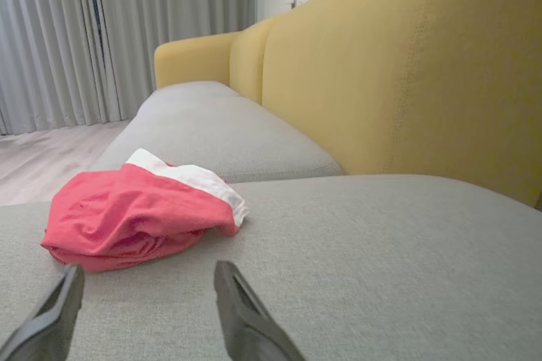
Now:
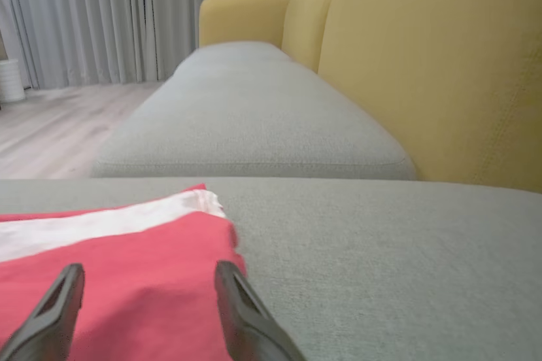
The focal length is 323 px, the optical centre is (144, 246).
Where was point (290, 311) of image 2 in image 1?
[246, 252]
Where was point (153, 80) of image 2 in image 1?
[117, 120]
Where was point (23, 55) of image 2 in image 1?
out of view
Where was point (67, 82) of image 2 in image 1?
[34, 127]
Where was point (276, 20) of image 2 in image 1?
[222, 62]
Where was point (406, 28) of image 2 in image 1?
[322, 64]
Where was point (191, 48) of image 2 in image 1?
[149, 90]
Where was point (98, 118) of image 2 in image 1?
[69, 157]
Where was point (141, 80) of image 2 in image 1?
[105, 121]
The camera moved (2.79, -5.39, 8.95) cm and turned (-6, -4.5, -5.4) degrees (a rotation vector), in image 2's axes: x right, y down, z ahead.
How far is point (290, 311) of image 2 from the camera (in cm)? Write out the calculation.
Match in image 1: (246, 252)
Lens distortion: small
Corrected for the turn = (246, 252) rotated by (6, 4.5, 5.4) degrees = (275, 229)
Disparity in y = 229 − 311 = -82 px
Pixels from centre = 229 − 246 = -17 px
Depth = (focal length × move down − pixels from centre × move ahead) ÷ disparity = (323 × (-5.39) − (-17) × 8.95) ÷ (-82) = (-1740.97 − (-152.15)) ÷ (-82) = -1588.82 ÷ (-82) = 19.4 cm
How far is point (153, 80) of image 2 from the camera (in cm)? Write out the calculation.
Match in image 1: (117, 120)
Lens distortion: small
Corrected for the turn = (117, 120) rotated by (6, 4.5, 5.4) degrees = (156, 79)
Disparity in x = 156 − 153 = 3 px, too small to triangulate
Estimated depth ≈ 340.0 cm
